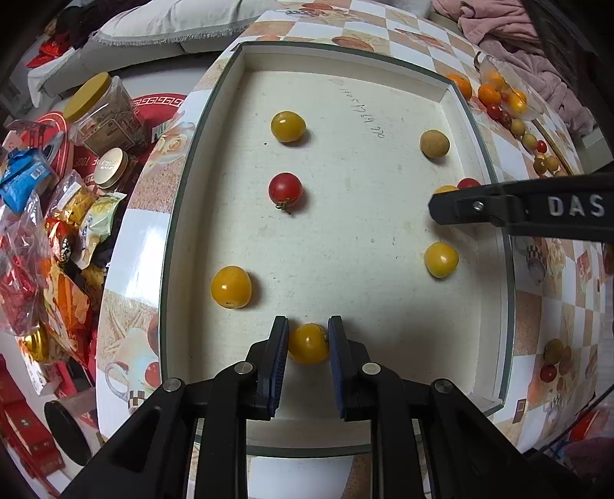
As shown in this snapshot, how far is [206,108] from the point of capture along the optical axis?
11.8cm

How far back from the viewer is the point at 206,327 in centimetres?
12.4

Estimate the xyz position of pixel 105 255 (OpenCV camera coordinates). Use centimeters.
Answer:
(-27.5, -0.9, 23.2)

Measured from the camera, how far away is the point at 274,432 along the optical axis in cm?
10.4

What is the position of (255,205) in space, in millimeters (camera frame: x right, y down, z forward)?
(-33, -34, 140)

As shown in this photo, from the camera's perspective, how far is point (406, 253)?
0.470 ft

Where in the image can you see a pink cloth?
(517, 34)

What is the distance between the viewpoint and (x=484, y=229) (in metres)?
0.146

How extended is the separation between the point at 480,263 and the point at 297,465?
19.5 centimetres

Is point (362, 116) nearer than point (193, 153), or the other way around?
point (193, 153)

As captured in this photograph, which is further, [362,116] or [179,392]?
[362,116]

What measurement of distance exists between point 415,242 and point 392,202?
3.1 cm

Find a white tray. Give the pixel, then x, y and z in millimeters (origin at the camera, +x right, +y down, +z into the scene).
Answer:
(365, 100), at (48, -141, 167)

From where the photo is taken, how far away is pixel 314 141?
152 millimetres

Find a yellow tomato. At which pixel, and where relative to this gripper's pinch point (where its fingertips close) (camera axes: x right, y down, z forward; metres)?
(307, 344), offset (0.000, 0.005, -0.020)

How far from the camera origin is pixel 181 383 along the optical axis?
6.5 cm

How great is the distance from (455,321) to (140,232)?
22.9 centimetres

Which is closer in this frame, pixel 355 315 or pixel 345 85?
pixel 355 315

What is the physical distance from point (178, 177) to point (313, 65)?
0.156 meters

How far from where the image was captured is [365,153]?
154 mm
